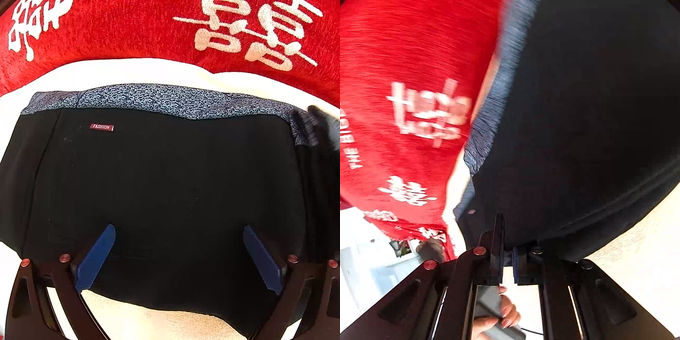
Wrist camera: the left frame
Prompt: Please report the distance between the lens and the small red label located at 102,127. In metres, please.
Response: Around 0.155 m.

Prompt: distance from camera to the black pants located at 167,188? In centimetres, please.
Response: Around 13.3 cm.

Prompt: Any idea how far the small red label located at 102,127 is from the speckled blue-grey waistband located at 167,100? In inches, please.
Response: Around 2.9 in.

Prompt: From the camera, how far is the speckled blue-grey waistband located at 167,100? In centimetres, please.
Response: Around 15.9 cm.

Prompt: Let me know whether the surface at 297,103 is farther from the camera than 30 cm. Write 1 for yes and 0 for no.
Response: 0

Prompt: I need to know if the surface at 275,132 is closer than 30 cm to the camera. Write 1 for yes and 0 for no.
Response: 1

